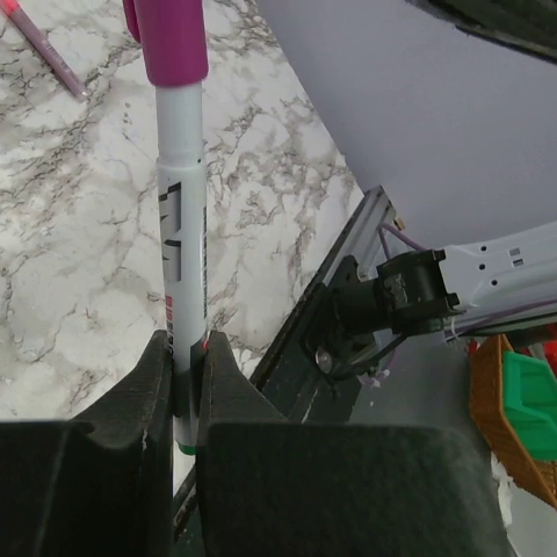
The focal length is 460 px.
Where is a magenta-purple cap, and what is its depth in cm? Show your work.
Position in the image: (173, 35)
Opposite edges: (141, 44), (204, 39)
Size in the image = √((204 − 141)² + (44 − 39)²) = 63 px
Physical size ≈ 1.0 cm
Distance = focal length × physical size ÷ size in the image = 460 × 1.0 ÷ 63 = 7.3 cm
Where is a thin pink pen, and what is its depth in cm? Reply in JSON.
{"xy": [43, 48], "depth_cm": 36.6}
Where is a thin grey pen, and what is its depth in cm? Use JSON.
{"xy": [182, 222], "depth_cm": 9.1}
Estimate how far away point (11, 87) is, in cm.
34.4
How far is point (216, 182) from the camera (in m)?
0.49
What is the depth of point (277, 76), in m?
0.66
